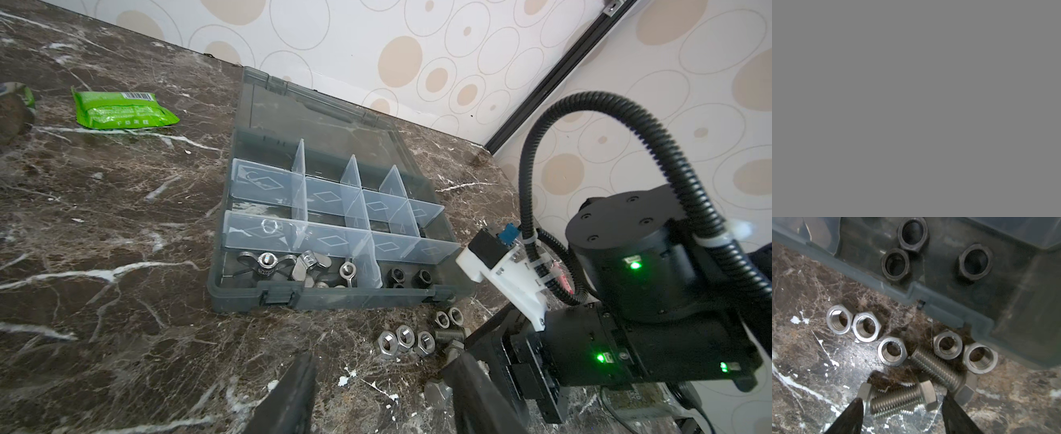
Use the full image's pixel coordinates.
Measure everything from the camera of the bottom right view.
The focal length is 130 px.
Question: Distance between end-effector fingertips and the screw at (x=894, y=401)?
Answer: 0.8cm

